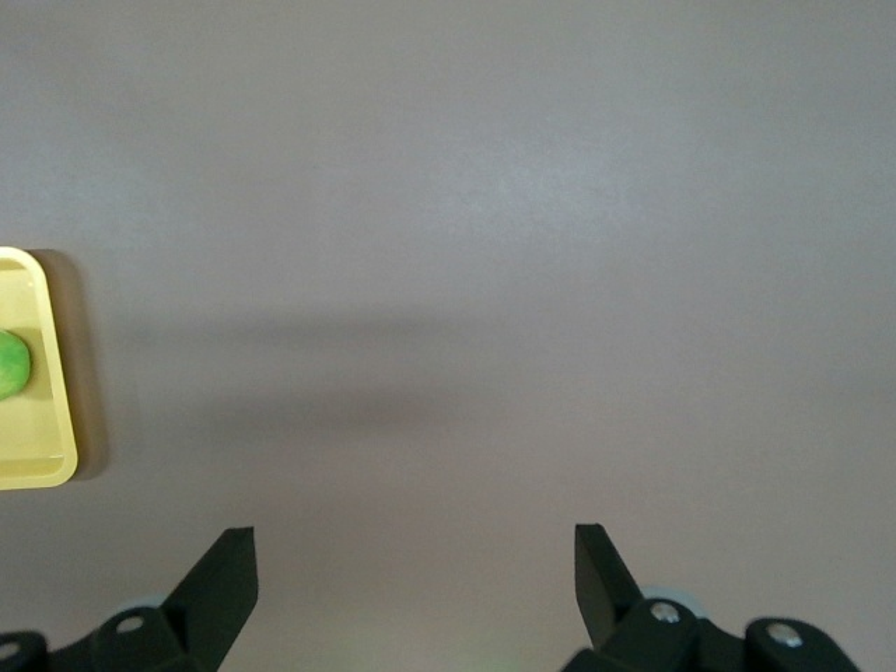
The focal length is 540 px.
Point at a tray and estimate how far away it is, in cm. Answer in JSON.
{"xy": [45, 422], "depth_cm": 61.3}
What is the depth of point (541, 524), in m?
0.633
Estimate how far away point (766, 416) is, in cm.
60.8
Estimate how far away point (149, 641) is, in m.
0.098
